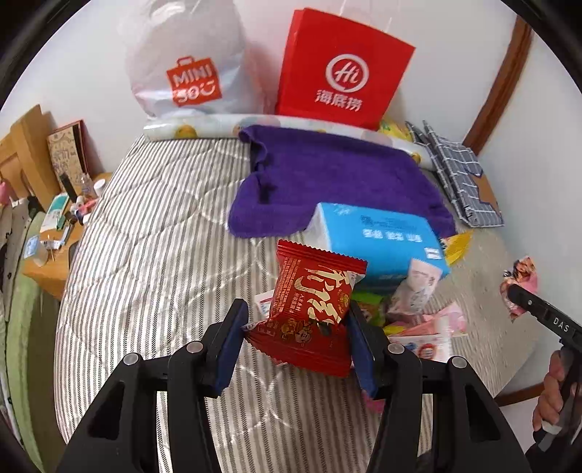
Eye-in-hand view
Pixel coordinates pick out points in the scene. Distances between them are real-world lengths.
[request] need distance the spot at (218, 426) to the spot at (268, 363)
Round it.
[reply] 0.08 metres
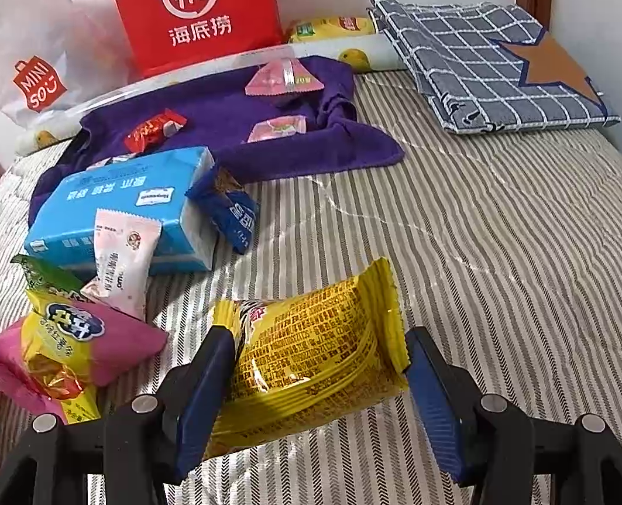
[request] need distance the spot at (293, 303) to the spot at (418, 386)
Round it.
[reply] 0.05 metres
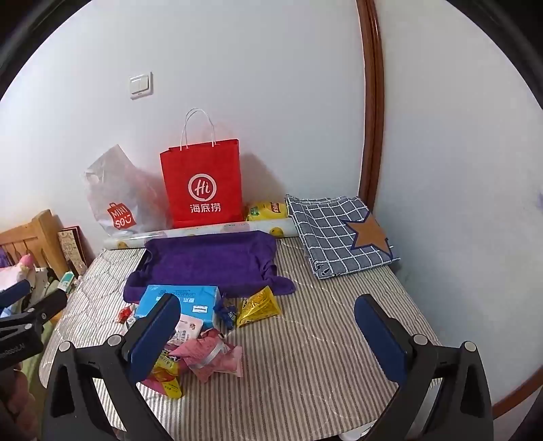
[request] need distance the spot at (341, 371) to the spot at (321, 93)
Round it.
[reply] 0.76 metres
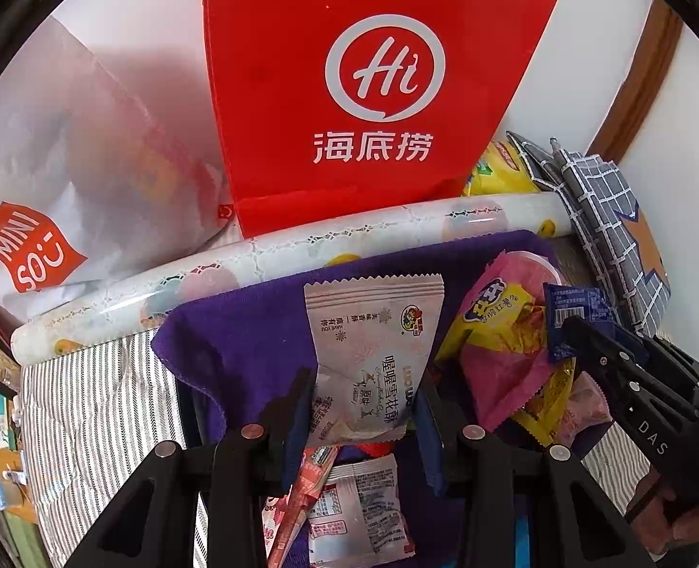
[request] need distance the spot at (175, 272) to the spot at (436, 86)
Round it.
[reply] 0.23 metres
